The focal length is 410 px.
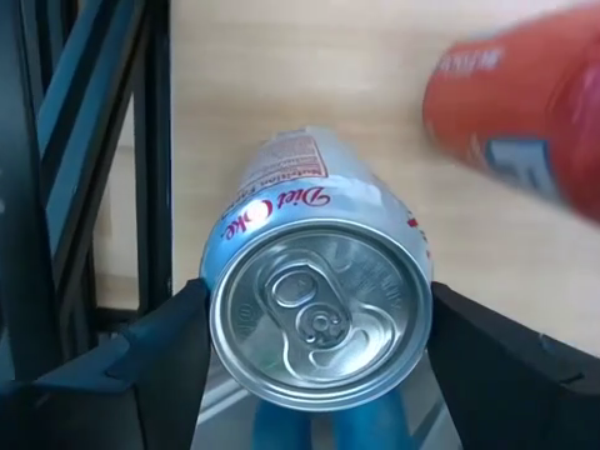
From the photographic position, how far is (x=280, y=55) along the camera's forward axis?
187 mm

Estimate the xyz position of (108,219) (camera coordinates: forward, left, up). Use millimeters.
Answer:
(253, 123, 4)

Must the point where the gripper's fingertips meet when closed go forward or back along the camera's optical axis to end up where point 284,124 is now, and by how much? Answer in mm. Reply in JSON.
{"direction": "forward", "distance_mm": 87}

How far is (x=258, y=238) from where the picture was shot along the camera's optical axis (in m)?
0.091

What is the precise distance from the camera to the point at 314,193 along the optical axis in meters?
0.095

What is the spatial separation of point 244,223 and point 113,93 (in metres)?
0.080

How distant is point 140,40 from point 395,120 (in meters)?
0.119

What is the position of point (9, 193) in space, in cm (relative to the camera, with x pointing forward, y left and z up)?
(7.8, 5.9, 0.6)

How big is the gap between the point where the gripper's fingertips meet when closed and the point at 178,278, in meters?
0.134

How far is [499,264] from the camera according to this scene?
0.750 ft

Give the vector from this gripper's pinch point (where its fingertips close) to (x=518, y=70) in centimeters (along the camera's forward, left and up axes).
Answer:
(1.9, -6.3, 6.8)

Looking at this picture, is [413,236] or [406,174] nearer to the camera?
[413,236]

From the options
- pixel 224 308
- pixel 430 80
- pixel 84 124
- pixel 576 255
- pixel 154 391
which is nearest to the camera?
pixel 154 391

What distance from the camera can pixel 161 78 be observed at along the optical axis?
192 millimetres

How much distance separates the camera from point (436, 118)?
0.184 meters

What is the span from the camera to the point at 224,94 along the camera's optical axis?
19.1cm

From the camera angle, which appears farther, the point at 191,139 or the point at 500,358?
the point at 191,139

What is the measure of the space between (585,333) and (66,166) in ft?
0.931

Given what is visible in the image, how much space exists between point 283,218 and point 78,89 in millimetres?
90

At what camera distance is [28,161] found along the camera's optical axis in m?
0.077

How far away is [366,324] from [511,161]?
7.7 cm

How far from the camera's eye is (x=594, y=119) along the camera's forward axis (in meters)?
0.098

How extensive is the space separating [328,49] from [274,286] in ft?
0.440

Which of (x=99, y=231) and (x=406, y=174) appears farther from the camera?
(x=99, y=231)

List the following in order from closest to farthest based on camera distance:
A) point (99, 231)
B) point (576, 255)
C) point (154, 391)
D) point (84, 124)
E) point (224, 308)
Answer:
point (154, 391), point (224, 308), point (84, 124), point (576, 255), point (99, 231)

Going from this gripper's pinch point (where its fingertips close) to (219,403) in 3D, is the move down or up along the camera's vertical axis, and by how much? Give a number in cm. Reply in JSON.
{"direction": "down", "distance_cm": 8.1}

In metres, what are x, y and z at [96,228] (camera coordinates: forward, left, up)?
(0.255, 0.131, -0.002)
